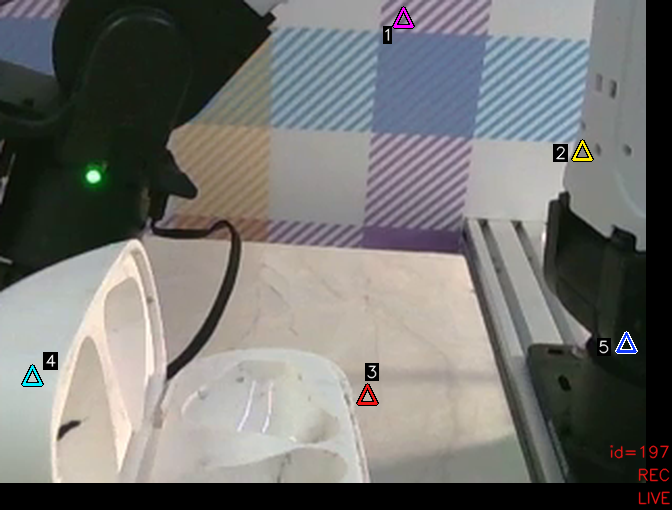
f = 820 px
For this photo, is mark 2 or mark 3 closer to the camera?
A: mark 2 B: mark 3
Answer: A
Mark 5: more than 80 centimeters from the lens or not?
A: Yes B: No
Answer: B
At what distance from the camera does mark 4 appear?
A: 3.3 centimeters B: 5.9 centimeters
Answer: B
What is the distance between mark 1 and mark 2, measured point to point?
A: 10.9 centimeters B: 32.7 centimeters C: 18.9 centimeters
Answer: B
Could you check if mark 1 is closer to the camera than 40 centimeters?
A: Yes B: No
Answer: B
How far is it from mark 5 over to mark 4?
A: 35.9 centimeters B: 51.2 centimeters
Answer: A
